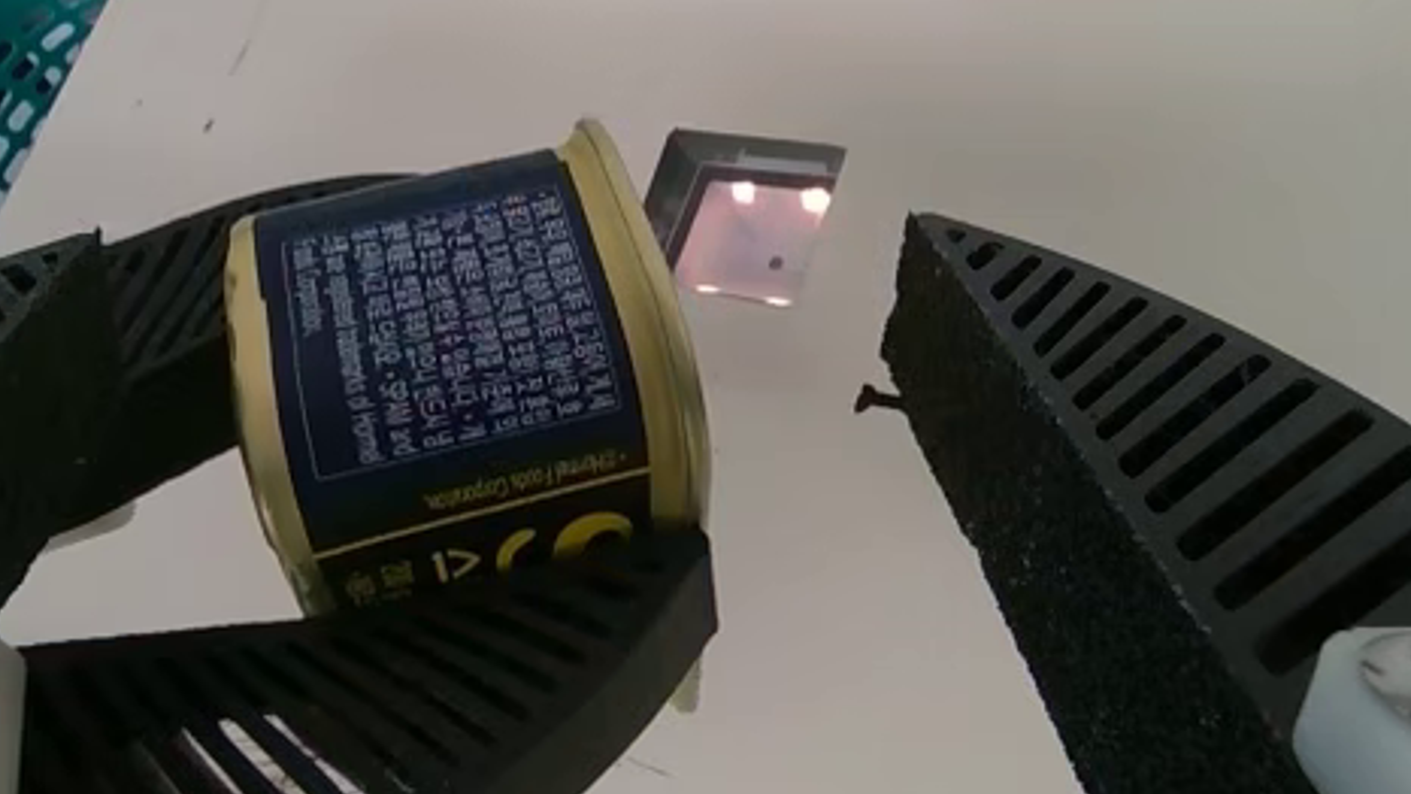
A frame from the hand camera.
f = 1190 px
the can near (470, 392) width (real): 4.9 centimeters
